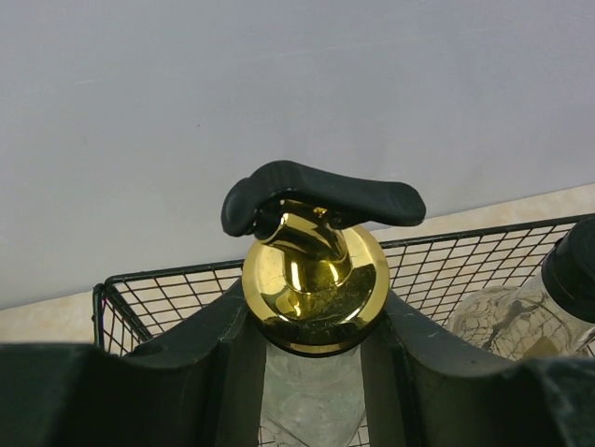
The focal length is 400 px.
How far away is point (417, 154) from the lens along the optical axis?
1.340ft

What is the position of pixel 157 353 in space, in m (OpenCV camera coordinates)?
(-0.025, 0.023, 0.072)

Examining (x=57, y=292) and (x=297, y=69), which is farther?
(x=57, y=292)

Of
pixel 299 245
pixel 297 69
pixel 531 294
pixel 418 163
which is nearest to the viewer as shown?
pixel 299 245

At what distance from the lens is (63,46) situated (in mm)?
255

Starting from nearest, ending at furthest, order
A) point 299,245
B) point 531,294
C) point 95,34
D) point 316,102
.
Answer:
point 299,245 < point 531,294 < point 95,34 < point 316,102

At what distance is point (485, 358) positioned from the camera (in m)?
0.068

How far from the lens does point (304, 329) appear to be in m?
0.095

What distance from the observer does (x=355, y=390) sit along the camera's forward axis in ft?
0.432

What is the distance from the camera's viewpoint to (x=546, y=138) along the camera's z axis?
1.430 ft

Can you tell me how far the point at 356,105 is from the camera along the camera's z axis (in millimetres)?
343

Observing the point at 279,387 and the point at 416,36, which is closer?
the point at 279,387

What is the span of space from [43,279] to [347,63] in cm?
36.5

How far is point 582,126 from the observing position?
0.433 metres

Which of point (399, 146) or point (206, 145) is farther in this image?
point (399, 146)

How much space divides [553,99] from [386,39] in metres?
0.209

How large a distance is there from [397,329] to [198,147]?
0.287 meters

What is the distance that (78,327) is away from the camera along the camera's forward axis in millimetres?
420

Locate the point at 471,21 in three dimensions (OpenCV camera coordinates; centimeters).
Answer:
(13.4, -15.6, 30.4)

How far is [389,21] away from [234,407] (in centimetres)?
29.1

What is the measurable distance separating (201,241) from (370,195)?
1.219 feet

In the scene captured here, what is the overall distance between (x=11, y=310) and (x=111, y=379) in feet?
1.627

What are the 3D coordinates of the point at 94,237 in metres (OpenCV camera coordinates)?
(-0.194, 0.013, 0.392)
